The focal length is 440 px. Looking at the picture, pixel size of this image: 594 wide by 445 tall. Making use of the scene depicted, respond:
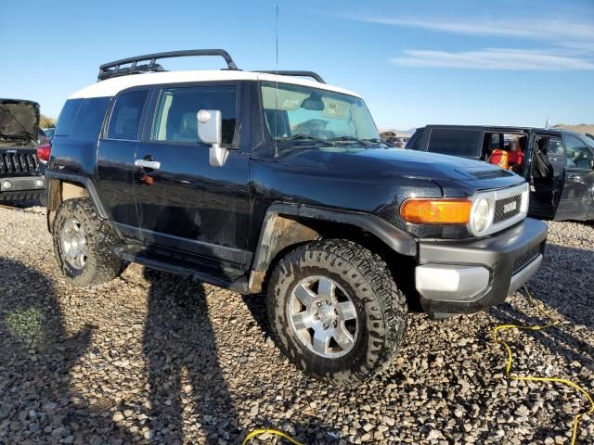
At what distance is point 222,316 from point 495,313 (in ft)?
8.39

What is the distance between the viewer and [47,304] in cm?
412

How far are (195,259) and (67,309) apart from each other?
1.40 metres

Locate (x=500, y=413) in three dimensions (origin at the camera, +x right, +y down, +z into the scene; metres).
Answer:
(1.24, 1.17, 2.65)

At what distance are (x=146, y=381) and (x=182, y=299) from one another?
141cm

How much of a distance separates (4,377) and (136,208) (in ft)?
5.53

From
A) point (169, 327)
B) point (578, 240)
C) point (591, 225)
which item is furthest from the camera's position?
point (591, 225)

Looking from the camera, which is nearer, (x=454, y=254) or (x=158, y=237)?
(x=454, y=254)

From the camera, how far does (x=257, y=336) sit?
360 centimetres

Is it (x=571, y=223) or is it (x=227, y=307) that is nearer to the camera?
(x=227, y=307)

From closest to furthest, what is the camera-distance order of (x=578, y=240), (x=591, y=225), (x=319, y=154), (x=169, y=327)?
(x=319, y=154)
(x=169, y=327)
(x=578, y=240)
(x=591, y=225)

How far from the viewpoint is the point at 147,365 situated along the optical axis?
3.13 m

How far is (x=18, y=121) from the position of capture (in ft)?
30.7

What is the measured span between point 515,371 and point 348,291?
1.42 metres

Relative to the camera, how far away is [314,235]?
3236 millimetres

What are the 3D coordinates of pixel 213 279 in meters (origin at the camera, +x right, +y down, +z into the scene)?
(-0.65, 0.44, 3.36)

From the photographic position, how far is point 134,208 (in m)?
4.05

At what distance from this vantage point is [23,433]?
2385mm

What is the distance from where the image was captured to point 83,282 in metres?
4.50

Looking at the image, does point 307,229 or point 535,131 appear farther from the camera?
point 535,131

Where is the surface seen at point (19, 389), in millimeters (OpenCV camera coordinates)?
(-1768, 1069, 2783)

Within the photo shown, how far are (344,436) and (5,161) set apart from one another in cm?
880

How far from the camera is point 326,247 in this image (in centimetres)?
288
